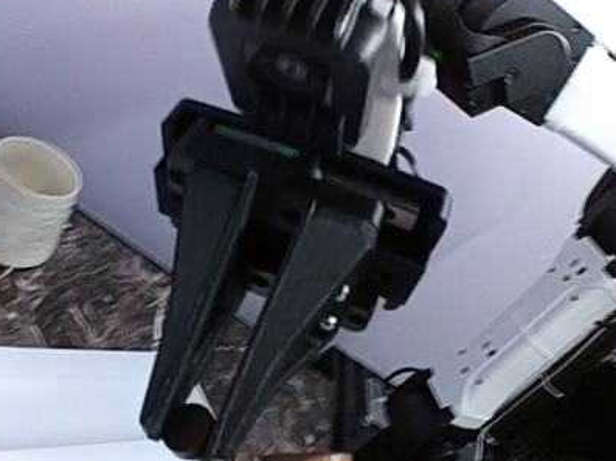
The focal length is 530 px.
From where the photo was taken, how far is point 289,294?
0.144m

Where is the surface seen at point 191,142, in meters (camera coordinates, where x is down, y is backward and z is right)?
(-0.027, -0.158, -0.035)

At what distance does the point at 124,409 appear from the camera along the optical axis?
1.296 feet

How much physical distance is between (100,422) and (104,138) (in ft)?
1.235

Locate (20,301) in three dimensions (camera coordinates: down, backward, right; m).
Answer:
(0.056, -0.403, -0.243)

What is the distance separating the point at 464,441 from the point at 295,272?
0.377 m

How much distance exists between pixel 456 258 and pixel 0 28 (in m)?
0.651

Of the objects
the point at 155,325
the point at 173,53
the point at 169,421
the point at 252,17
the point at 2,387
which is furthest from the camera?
the point at 173,53

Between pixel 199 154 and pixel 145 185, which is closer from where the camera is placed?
pixel 199 154

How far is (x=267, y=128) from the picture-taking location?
0.164m

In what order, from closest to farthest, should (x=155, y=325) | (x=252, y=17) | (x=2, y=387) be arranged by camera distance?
(x=252, y=17), (x=2, y=387), (x=155, y=325)

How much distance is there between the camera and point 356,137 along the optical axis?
0.156 metres

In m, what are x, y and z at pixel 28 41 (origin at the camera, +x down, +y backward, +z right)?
(-0.243, -0.573, -0.342)

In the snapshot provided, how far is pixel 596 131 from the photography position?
0.875 ft

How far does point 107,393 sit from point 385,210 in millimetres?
323

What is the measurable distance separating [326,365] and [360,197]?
1.729 feet

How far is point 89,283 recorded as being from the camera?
480mm

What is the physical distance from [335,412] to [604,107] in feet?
1.482

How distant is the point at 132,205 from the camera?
659 mm

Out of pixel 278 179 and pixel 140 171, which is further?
pixel 140 171

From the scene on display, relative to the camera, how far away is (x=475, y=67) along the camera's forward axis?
205mm

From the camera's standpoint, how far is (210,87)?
0.590m

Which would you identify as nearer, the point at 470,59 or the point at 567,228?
the point at 470,59
